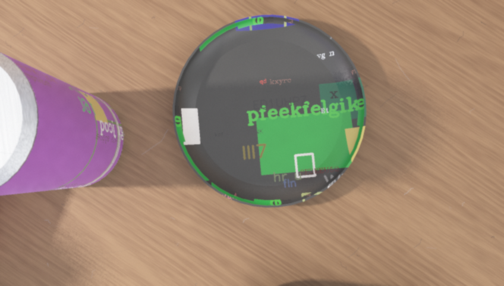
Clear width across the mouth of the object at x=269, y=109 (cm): 13
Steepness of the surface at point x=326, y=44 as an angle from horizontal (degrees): 44
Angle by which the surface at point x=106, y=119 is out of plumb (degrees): 0
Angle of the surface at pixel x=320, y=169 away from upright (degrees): 61
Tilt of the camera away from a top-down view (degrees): 4
